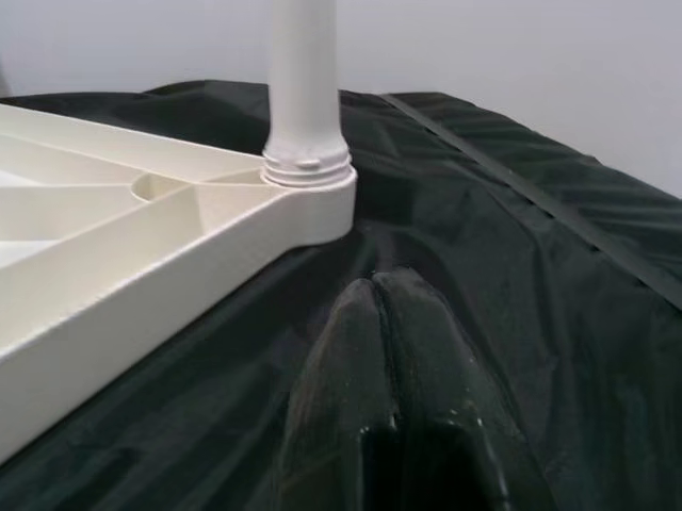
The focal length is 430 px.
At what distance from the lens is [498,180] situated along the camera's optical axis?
33.9cm

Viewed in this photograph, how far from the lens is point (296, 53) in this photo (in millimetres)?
207

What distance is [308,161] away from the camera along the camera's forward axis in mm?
225

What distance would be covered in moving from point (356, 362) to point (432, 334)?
12mm

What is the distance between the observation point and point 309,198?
22.9 cm

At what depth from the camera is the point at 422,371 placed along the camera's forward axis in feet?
0.198

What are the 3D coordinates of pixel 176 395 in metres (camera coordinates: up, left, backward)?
(-0.050, 0.057, -0.149)

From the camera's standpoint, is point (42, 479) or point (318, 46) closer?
point (42, 479)

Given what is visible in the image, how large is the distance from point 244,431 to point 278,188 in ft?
0.418

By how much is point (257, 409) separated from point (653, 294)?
0.183m

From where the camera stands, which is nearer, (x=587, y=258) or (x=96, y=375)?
(x=96, y=375)

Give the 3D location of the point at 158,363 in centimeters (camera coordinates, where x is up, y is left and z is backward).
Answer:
(-4.4, 7.0, -16.4)

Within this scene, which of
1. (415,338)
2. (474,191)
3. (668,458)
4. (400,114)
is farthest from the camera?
(400,114)

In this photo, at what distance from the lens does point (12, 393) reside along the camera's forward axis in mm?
129

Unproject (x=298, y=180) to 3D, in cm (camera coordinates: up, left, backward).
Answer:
(3.7, 2.2, -22.8)

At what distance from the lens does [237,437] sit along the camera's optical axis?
5.28 inches

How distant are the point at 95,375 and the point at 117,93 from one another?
1.584ft

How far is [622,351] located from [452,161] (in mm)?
248

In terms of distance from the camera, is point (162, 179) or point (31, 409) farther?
point (162, 179)

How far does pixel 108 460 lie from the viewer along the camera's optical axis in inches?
4.97

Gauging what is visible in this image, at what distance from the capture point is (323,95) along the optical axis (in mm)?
221

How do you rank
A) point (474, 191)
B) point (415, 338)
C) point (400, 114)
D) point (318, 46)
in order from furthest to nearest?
point (400, 114) > point (474, 191) > point (318, 46) > point (415, 338)

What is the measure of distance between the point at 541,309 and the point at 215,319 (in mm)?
139
